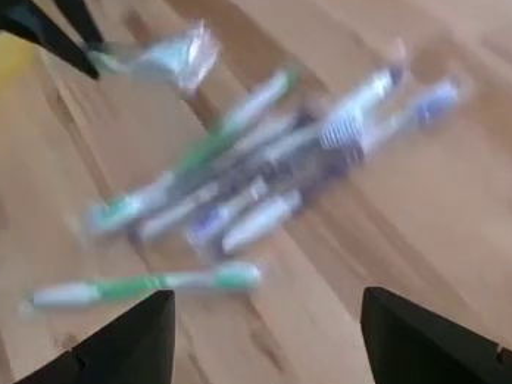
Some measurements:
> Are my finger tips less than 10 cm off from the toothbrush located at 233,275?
no
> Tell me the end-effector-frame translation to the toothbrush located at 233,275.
left: 0.9 cm / down: 8.2 cm / forward: 17.6 cm
